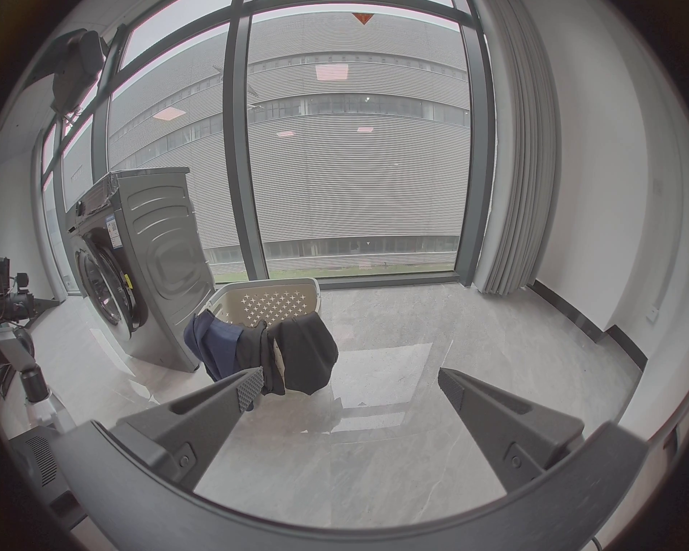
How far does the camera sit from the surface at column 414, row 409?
Close to 53.1cm.
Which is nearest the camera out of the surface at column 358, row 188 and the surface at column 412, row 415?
It looks like the surface at column 412, row 415 is nearer.
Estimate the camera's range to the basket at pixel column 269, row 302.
About 69.4cm.
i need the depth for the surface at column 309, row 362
The camera is 45.4cm from the surface at column 309, row 362.
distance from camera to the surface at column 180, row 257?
Close to 62.4cm.
